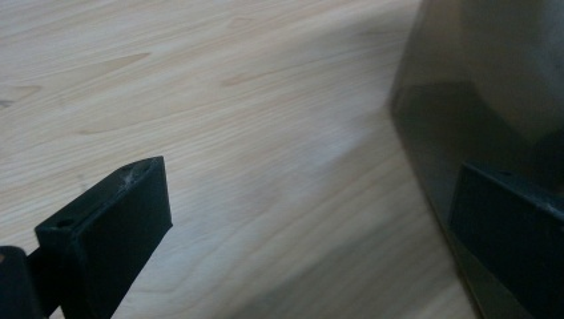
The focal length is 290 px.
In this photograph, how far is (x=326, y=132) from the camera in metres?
0.176

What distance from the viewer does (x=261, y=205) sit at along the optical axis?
151mm

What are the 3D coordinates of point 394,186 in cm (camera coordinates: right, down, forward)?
(6.3, 1.5, 15.8)

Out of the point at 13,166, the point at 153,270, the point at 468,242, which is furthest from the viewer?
the point at 13,166

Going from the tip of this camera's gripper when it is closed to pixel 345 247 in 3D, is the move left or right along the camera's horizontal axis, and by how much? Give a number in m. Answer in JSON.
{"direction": "right", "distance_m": 0.021}

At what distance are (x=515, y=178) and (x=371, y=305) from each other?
82 millimetres

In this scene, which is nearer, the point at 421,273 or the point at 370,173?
the point at 421,273

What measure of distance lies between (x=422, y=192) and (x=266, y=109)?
0.103 metres

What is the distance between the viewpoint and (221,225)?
0.475 feet

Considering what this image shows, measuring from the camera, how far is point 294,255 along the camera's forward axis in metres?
0.138

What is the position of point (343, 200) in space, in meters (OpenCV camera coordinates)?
(0.034, 0.022, 0.154)

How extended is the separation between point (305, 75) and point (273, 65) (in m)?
0.024

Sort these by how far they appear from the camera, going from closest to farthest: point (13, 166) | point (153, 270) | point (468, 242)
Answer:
point (468, 242)
point (153, 270)
point (13, 166)

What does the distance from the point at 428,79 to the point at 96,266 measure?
21.6 centimetres

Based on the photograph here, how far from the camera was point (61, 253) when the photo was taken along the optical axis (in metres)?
0.055

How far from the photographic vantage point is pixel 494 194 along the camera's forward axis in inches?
2.99

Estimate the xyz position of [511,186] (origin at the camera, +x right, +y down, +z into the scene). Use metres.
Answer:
(0.058, 0.007, 0.072)

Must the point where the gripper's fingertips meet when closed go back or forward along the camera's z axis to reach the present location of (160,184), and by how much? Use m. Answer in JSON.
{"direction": "back", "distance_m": 0.024}

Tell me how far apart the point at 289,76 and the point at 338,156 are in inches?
2.73

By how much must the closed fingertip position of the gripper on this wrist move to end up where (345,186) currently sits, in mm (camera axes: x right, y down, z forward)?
(25, 8, 45)

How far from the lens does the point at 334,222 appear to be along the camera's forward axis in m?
0.147

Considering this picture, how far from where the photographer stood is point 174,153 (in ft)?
0.542

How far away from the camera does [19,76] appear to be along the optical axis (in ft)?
0.627

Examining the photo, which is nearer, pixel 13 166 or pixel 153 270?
pixel 153 270

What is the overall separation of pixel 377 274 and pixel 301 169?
0.214ft

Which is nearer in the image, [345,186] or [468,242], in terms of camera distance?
[468,242]

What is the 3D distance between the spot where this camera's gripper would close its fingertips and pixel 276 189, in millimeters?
46
